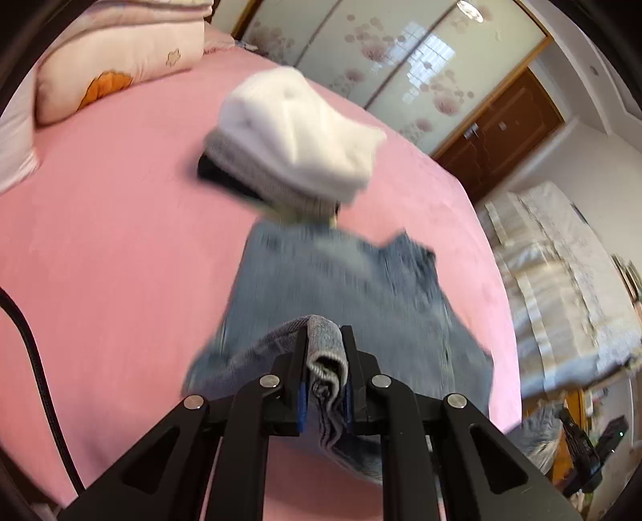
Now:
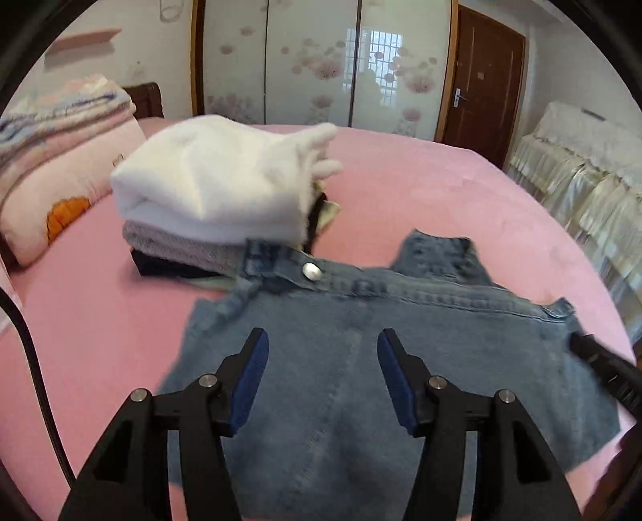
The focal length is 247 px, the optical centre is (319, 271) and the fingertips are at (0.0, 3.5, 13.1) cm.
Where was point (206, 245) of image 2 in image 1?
[279, 181]
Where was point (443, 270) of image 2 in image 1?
[410, 261]
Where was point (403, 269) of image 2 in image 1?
[388, 249]
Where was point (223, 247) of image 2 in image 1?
[289, 189]
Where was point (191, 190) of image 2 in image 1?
[291, 138]
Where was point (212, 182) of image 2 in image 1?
[310, 141]
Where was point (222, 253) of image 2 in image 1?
[286, 192]
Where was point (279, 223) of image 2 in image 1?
[341, 191]
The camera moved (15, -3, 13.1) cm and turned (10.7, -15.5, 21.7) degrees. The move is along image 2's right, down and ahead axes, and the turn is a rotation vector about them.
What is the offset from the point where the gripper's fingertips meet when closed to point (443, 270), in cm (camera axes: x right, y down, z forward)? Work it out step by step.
In image 1: (410, 261)
Lens distortion: too large to triangulate
Estimated depth ~ 30.8 cm
Right of the camera ~ 17.1 cm
Down from the camera ~ -0.1 cm
Offset = (right, down, depth) - fingertips = (17.1, -0.1, 30.8) - (0.0, 3.5, 13.1) = (17.1, -3.6, 17.7) cm
Between the fingers? no
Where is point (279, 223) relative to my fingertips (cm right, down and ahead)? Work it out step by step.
In image 1: (341, 191)
Lens distortion: small
Corrected for the turn = (341, 191) rotated by (-10.7, 15.5, -21.7) degrees = (384, 221)
Shift in x = 384 - 279 = 105 px
Pixels from centre = 384 - 319 = 65 px
Depth = (focal length * move right - pixels from centre * move ahead) / shift = (247 * 15 - 65 * 13.1) / 105 = (3705 - 851.5) / 105 = 2853.5 / 105 = 27.2 cm
Right of the camera = (x - centre x) * depth / focal length = (279 - 319) * 27.2 / 247 = -4.4 cm
Down from the camera = (y - centre y) * depth / focal length = (223 - 271) * 27.2 / 247 = -5.3 cm
Offset = (right, down, depth) - fingertips = (-4.4, -5.3, 27.2) - (0.0, 3.5, 13.1) = (-4.4, -8.8, 14.1) cm
Between the fingers? no
